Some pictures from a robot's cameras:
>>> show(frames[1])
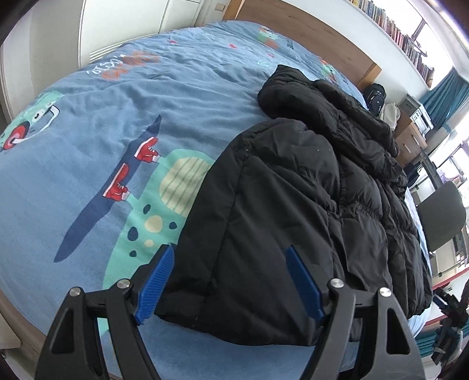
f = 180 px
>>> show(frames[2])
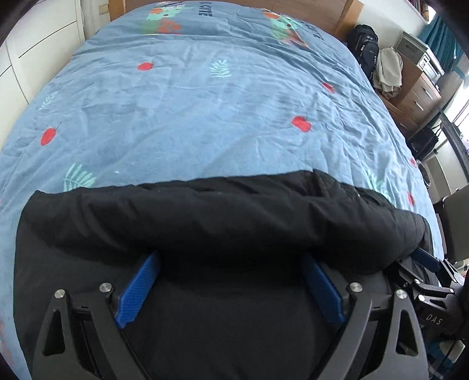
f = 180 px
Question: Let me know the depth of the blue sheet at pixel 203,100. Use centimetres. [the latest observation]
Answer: 31.7 cm.

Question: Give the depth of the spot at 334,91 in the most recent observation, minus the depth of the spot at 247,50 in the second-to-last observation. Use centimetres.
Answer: -25.8 cm.

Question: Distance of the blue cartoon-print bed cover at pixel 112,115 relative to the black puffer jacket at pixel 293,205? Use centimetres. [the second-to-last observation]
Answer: 29.2 cm.

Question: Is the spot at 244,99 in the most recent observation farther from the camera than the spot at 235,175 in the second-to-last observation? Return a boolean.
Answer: True

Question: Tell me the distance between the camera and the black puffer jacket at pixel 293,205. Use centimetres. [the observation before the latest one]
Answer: 17.4 cm.

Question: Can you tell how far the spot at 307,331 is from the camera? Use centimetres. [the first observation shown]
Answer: 10.2 cm.

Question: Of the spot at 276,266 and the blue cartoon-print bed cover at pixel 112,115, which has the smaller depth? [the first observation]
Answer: The spot at 276,266.

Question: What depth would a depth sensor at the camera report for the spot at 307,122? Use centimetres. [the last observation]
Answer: 34.5 cm.

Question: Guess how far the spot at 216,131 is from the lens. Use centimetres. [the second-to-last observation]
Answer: 27.5 cm.

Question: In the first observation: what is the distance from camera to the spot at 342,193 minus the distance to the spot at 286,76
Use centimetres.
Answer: -13.2 cm.

